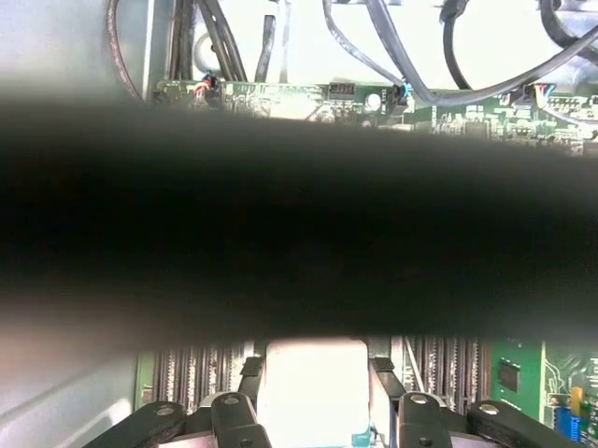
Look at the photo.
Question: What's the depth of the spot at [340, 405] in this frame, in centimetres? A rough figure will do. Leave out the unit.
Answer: 19

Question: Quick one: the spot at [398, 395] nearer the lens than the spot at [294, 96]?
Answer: Yep

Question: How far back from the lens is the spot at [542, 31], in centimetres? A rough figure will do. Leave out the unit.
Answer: 20

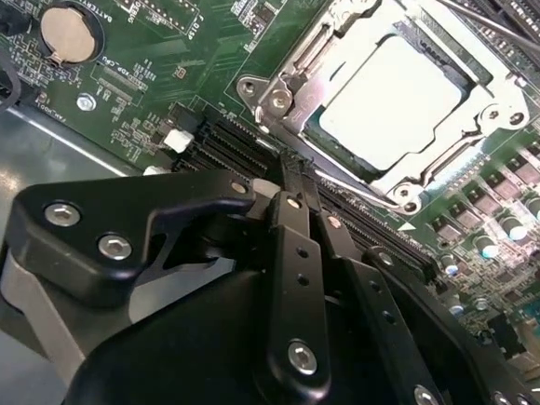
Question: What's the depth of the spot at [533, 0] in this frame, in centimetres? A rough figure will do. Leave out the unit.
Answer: 13

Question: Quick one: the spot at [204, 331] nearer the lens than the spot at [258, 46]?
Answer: Yep

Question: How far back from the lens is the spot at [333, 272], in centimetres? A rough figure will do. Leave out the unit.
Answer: 10

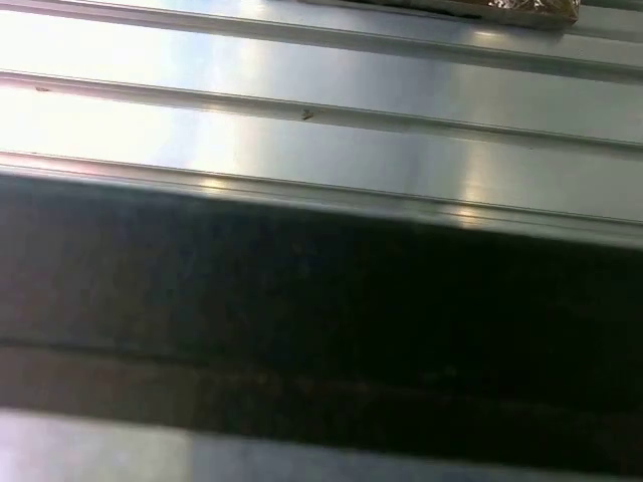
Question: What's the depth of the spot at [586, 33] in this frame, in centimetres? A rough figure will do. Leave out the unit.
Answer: 20

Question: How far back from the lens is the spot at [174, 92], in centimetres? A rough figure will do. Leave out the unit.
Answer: 20

